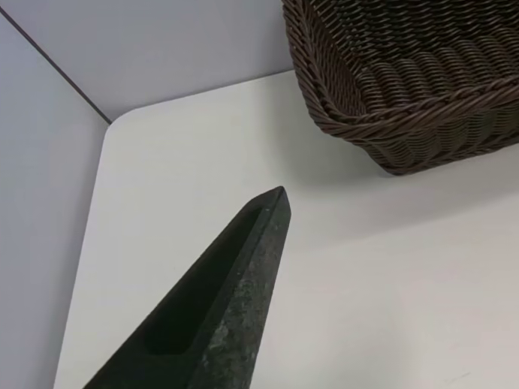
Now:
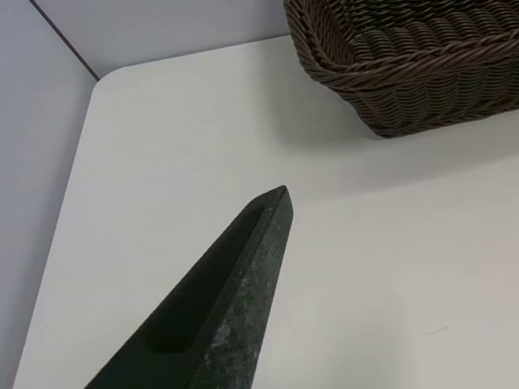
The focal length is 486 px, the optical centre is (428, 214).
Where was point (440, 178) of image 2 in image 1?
[453, 216]
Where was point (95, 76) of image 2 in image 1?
[107, 120]
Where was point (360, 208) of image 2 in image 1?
[374, 250]
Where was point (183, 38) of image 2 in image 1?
[191, 78]
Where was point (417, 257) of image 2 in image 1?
[434, 300]
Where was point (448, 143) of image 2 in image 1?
[460, 178]
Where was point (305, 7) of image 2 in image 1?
[311, 53]
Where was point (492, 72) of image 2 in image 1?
[502, 111]
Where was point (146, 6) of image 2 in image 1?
[153, 50]
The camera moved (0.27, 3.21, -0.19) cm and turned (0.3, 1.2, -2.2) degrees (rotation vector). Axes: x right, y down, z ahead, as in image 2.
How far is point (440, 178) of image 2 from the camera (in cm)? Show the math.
Match in image 1: (453, 216)
Lens distortion: small
With the camera's turn undone = (453, 216) rotated by (-0.3, -1.2, 2.2) degrees = (443, 219)
Disparity in y = 219 − 178 = 41 px
Pixels from centre = 219 − 214 = 5 px
Depth = (focal length × move down − pixels from centre × move ahead) ÷ disparity = (486 × 3.21 − 5 × (-0.19)) ÷ 41 = (1560.06 − (-0.95)) ÷ 41 = 1561.01 ÷ 41 = 38.1 cm
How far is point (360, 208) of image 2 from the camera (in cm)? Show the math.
Match in image 1: (374, 250)
Lens distortion: small
With the camera's turn undone = (374, 250) rotated by (-0.3, -1.2, 2.2) degrees = (362, 250)
Disparity in y = 250 − 208 = 42 px
Pixels from centre = 250 − 214 = 36 px
Depth = (focal length × move down − pixels from centre × move ahead) ÷ disparity = (486 × 3.21 − 36 × (-0.19)) ÷ 42 = (1560.06 − (-6.84)) ÷ 42 = 1566.9 ÷ 42 = 37.3 cm
